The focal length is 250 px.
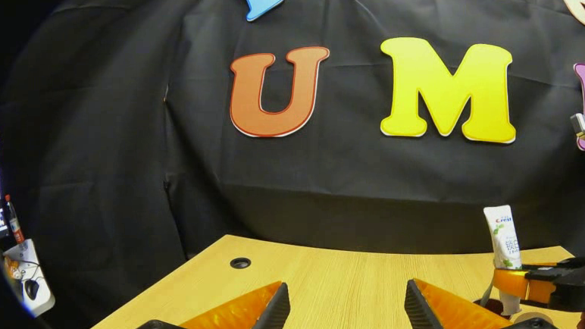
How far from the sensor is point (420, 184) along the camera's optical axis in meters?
0.480

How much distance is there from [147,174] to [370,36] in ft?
2.356

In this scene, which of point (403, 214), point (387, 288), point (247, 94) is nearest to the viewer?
point (387, 288)

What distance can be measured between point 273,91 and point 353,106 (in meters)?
0.211

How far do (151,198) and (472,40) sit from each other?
981 mm

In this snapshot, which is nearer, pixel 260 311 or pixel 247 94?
pixel 260 311

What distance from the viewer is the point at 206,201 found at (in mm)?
668

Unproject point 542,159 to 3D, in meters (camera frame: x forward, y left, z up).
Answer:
(0.353, -0.597, 0.036)

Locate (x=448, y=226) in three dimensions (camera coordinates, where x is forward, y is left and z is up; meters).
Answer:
(0.459, -0.359, -0.161)

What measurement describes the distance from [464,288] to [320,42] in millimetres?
723

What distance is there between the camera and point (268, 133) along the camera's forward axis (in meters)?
0.600

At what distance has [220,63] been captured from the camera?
643 millimetres

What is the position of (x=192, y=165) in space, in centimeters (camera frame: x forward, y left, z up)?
(66.7, 29.6, 0.2)

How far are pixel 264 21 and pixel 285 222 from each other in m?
0.653

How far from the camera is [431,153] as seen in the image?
471 millimetres

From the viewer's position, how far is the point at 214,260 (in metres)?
0.505

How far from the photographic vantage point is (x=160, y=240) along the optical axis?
626 millimetres

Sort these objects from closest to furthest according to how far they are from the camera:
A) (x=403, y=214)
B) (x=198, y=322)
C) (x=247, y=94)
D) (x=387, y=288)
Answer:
(x=198, y=322) → (x=387, y=288) → (x=403, y=214) → (x=247, y=94)

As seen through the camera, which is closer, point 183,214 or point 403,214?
point 403,214

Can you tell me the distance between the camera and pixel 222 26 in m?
0.642

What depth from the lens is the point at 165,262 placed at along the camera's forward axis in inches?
24.80

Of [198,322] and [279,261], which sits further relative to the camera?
[279,261]

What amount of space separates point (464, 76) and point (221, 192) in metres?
0.703
